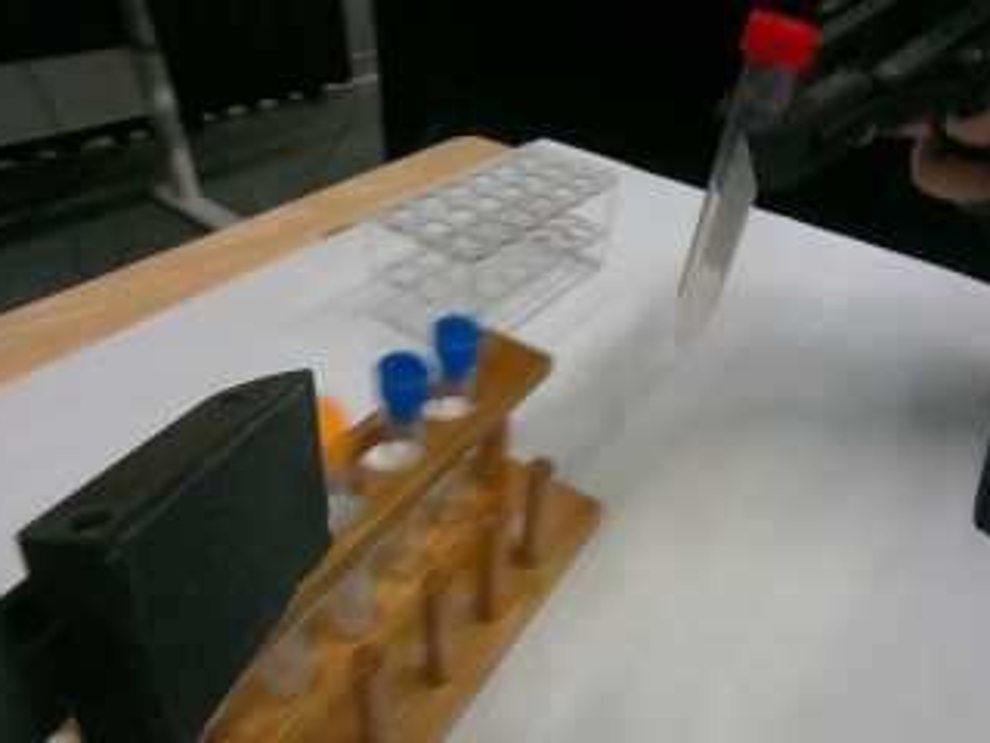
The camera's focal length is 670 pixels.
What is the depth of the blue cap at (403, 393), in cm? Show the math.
Physical size ~ 2.2 cm
Edges: (403, 351), (403, 422)
Size in pixels = 422 - 351 = 71 px
Distance = focal length * physical size / size in pixels = 670 * 2.2 / 71 = 20.8 cm
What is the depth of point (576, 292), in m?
0.473
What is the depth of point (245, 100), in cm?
225.3
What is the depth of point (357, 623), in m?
0.240
